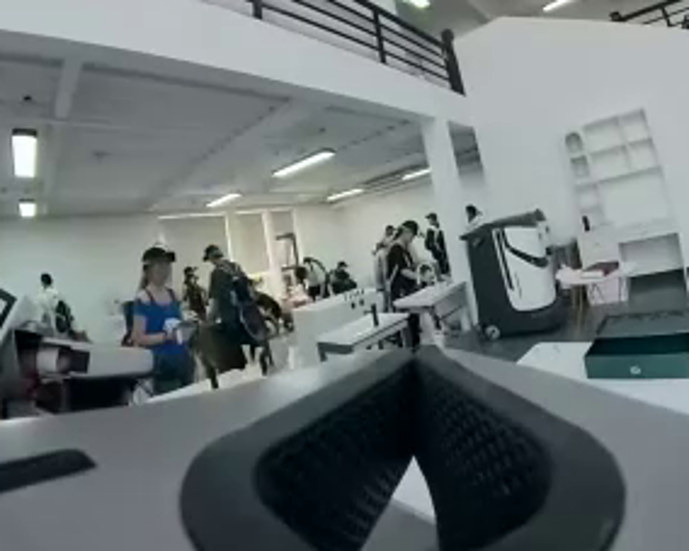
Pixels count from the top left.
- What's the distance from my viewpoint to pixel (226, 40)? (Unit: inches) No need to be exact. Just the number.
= 77
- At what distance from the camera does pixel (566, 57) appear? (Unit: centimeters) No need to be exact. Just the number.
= 296
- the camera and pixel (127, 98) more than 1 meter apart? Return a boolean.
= True
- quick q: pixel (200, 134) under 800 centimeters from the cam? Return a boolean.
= True
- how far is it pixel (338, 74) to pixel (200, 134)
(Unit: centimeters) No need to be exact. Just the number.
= 170
